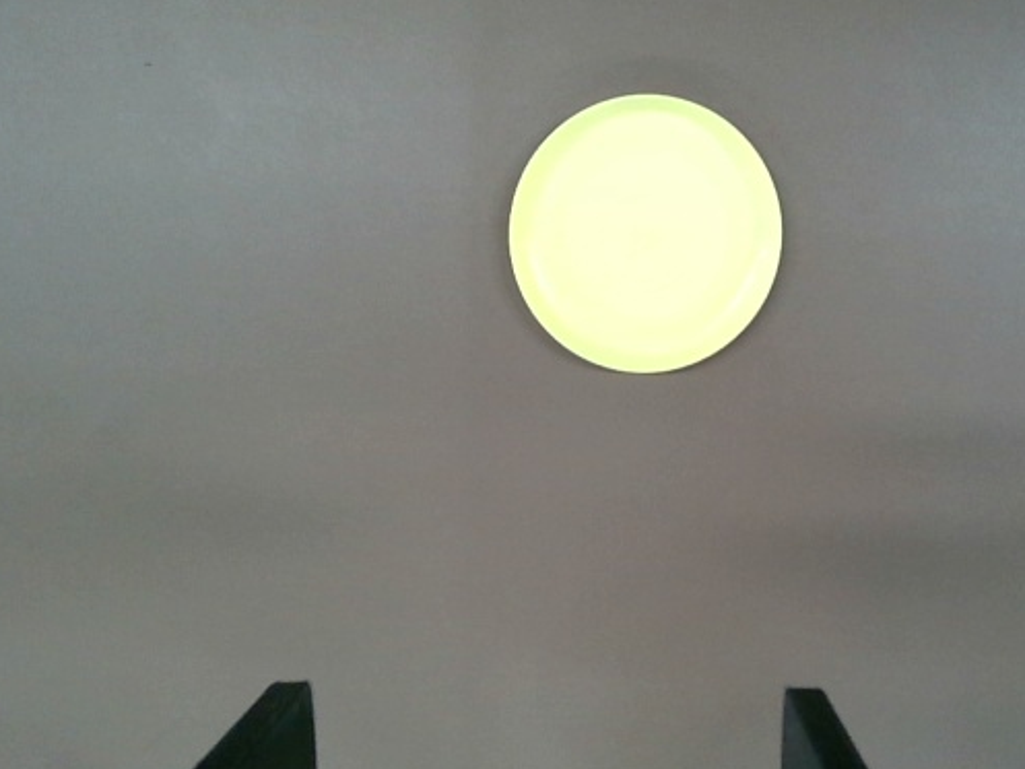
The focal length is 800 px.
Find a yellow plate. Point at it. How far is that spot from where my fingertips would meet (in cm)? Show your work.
Where the fingertips would meet: at (556, 708), depth ≈ 16.4 cm
Yellow plate: at (642, 223), depth ≈ 55.0 cm
Forward = object depth - fingertip depth = 55.0 - 16.4 = 38.6 cm
Right of the fingertips ≈ 3.3 cm
Down from the fingertips ≈ -19.3 cm
Distance = √(forward² + right² + down²) = √(38.6² + 3.3² + (-19.3)²) = 43.3 cm
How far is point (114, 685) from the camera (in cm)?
64.0
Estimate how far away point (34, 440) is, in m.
0.596
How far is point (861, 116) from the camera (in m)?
0.535
